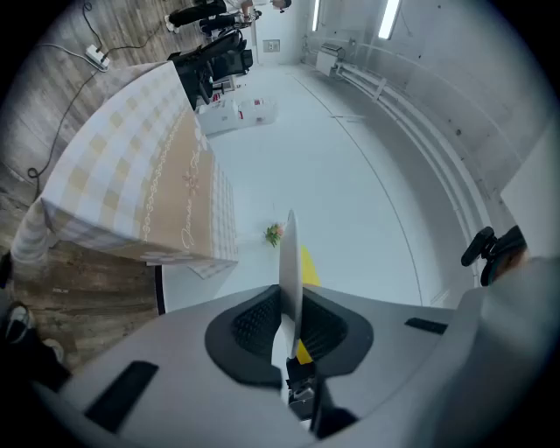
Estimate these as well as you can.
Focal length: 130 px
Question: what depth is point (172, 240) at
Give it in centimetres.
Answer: Roughly 29.3 centimetres

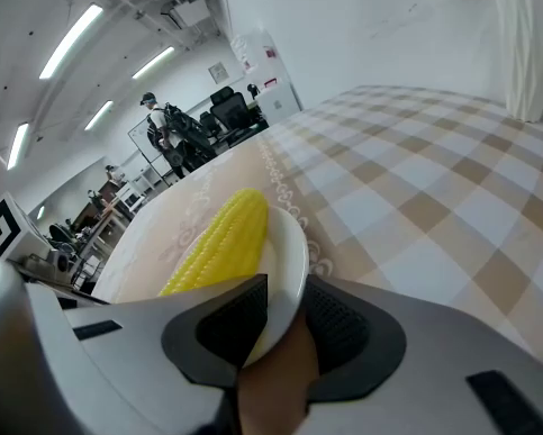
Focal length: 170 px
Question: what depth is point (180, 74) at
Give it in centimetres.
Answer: Roughly 290.2 centimetres

